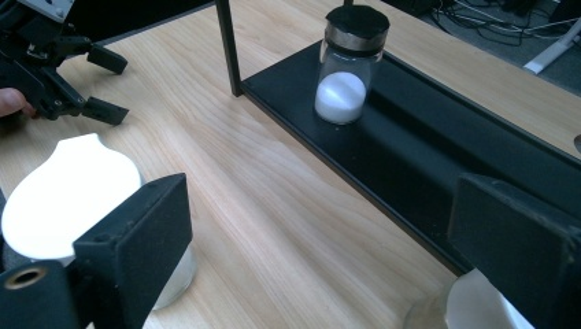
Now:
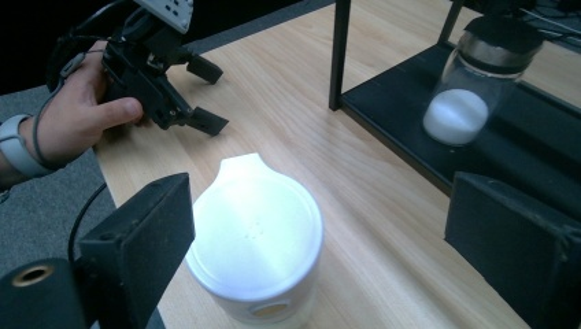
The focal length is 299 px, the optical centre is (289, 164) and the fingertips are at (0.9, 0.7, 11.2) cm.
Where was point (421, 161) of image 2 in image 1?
[307, 138]
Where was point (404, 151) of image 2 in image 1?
[294, 131]
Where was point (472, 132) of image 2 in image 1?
[351, 110]
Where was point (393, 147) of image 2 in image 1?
[286, 128]
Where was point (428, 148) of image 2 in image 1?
[315, 127]
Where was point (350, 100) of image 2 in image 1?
[249, 86]
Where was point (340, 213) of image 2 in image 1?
[232, 190]
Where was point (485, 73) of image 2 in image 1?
[350, 57]
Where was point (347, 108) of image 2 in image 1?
[247, 94]
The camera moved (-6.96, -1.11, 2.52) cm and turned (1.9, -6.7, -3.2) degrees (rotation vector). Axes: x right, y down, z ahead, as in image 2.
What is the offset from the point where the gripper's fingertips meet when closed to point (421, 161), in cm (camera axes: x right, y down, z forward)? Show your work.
In image 1: (307, 138)
Lens distortion: small
Corrected for the turn = (307, 138) rotated by (-1.9, 6.7, 3.2) degrees = (344, 150)
Disparity in x = 344 - 421 = -77 px
Pixels from centre = 344 - 289 = 55 px
Depth = (focal length * move right - pixels from centre * move ahead) / disparity = (299 * (-6.96) - 55 * 2.52) / (-77) = (-2081.04 - 138.6) / (-77) = -2219.64 / (-77) = 28.8 cm
Right of the camera = (x - centre x) * depth / focal length = (421 - 289) * 28.8 / 299 = 12.7 cm
Down from the camera = (y - centre y) * depth / focal length = (161 - 164) * 28.8 / 299 = -0.3 cm
Offset = (right, down, depth) - fingertips = (12.7, -0.3, 28.8) - (0.9, 0.7, 11.2) = (11.8, -1.0, 17.6) cm
Between the fingers? no
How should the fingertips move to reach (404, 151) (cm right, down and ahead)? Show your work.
In image 1: (294, 131)
Lens distortion: small
Corrected for the turn = (294, 131) rotated by (-1.9, 6.7, 3.2) degrees = (331, 142)
Disparity in x = 331 - 404 = -73 px
Pixels from centre = 331 - 289 = 42 px
Depth = (focal length * move right - pixels from centre * move ahead) / disparity = (299 * (-6.96) - 42 * 2.52) / (-73) = (-2081.04 - 105.84) / (-73) = -2186.88 / (-73) = 30.0 cm
Right of the camera = (x - centre x) * depth / focal length = (404 - 289) * 30.0 / 299 = 11.5 cm
Down from the camera = (y - centre y) * depth / focal length = (151 - 164) * 30.0 / 299 = -1.3 cm
Offset = (right, down, depth) - fingertips = (11.5, -1.3, 30.0) - (0.9, 0.7, 11.2) = (10.6, -2.0, 18.8) cm
Between the fingers? no
